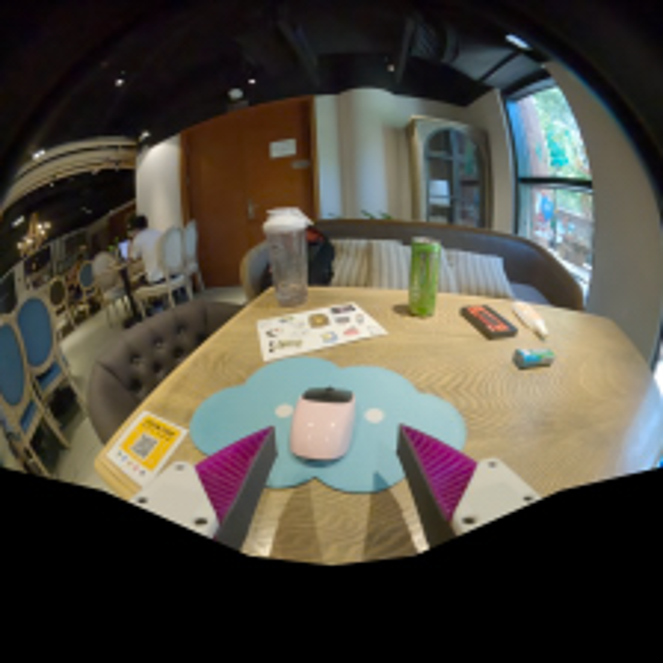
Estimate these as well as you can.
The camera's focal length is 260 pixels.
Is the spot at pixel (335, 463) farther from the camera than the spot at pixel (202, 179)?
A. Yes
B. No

B.

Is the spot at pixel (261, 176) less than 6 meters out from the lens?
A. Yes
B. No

A.

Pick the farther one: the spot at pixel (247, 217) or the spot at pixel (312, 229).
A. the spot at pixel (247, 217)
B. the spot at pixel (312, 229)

A.

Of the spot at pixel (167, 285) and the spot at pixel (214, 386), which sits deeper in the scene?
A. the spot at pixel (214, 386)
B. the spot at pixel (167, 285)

B.

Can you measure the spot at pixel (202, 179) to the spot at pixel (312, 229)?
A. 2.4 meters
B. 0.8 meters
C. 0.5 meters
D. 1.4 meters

A.

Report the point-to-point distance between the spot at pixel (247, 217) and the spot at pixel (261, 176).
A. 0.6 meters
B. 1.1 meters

A.

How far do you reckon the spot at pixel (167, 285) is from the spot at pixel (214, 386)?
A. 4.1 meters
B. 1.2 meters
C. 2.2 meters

C.

